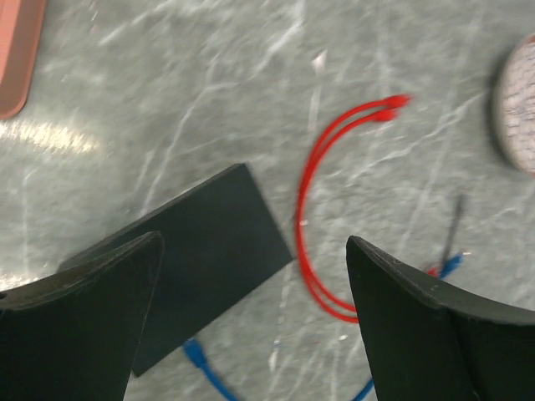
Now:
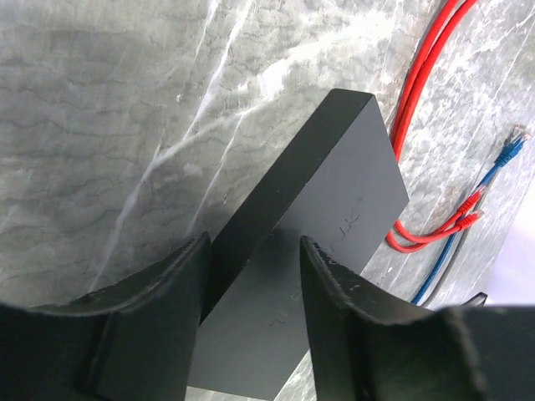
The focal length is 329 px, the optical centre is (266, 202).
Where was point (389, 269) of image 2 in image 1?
[343, 336]
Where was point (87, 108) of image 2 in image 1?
[81, 219]
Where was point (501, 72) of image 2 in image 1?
[424, 170]
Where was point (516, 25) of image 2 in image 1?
[424, 137]
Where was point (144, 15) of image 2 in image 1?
[108, 179]
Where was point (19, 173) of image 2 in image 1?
[50, 247]
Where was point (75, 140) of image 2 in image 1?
[75, 233]
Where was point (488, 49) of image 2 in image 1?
[396, 157]
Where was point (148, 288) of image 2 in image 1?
on the gripper
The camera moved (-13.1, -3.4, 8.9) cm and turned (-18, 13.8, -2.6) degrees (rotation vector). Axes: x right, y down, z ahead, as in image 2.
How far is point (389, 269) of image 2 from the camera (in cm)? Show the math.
In image 1: (343, 336)
Lens distortion: small
With the camera's turn undone = (343, 336) rotated by (18, -13.8, 2.6) degrees = (256, 225)
Disparity in x = 256 − 389 = -133 px
Pixels from centre = 256 − 266 = -10 px
Depth = (focal length × move right − pixels from centre × move ahead) ÷ disparity = (329 × (-13.1) − (-10) × 8.9) ÷ (-133) = (-4309.9 − (-89)) ÷ (-133) = -4220.9 ÷ (-133) = 31.7 cm
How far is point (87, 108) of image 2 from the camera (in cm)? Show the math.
In image 1: (81, 219)
Lens distortion: small
With the camera's turn undone = (81, 219) rotated by (18, -13.8, 2.6) degrees = (-53, 93)
Disparity in x = -53 − 87 = -140 px
Pixels from centre = -53 − 266 = -319 px
Depth = (focal length × move right − pixels from centre × move ahead) ÷ disparity = (329 × (-13.1) − (-319) × 8.9) ÷ (-140) = (-4309.9 − (-2839.1)) ÷ (-140) = -1470.8 ÷ (-140) = 10.5 cm
